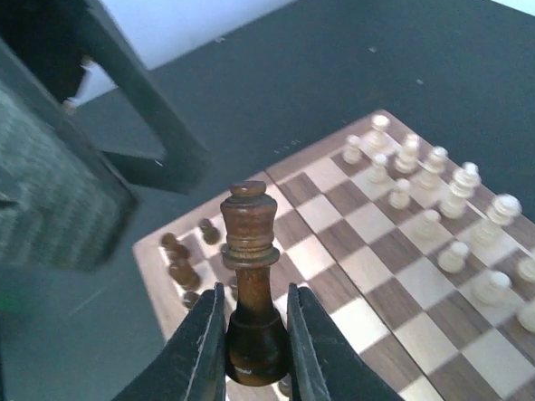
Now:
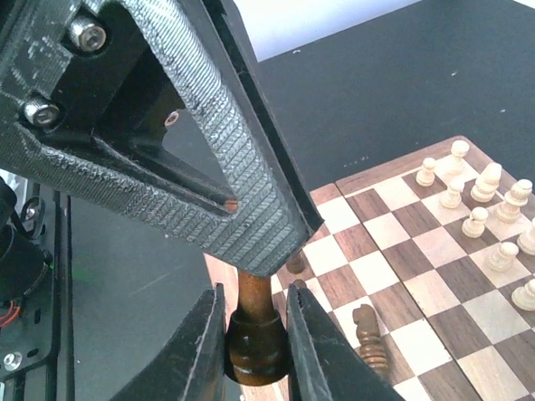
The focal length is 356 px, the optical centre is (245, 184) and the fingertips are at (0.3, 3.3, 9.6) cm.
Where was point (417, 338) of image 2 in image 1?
[355, 316]
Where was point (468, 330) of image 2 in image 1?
[401, 301]
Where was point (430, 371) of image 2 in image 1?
[369, 347]
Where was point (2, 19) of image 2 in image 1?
out of view
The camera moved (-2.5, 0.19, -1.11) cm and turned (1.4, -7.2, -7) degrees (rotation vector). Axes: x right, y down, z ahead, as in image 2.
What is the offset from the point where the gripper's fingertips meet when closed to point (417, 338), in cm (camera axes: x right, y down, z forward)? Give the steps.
In image 1: (355, 316)
Lens distortion: small, but the shift is too small to rely on once the turn is undone
Depth by eye ≈ 24.9 cm
Right of the camera ≈ 12.2 cm
Down from the camera ≈ 10.9 cm
From the fingertips = (right, down, depth) − fingertips = (12.2, 10.9, 24.9) − (0.3, 3.3, 9.6) = (11.9, 7.6, 15.3) cm
Would closing now pinch that exact spot? no
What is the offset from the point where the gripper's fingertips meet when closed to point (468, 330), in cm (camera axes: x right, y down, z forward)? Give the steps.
In image 1: (401, 301)
Lens distortion: small, but the shift is too small to rely on once the turn is undone
Depth by eye ≈ 24.5 cm
Right of the camera ≈ 15.6 cm
Down from the camera ≈ 10.2 cm
From the fingertips = (right, down, depth) − fingertips = (15.6, 10.2, 24.5) − (0.3, 3.3, 9.6) = (15.3, 6.9, 14.9) cm
Would closing now pinch that exact spot? no
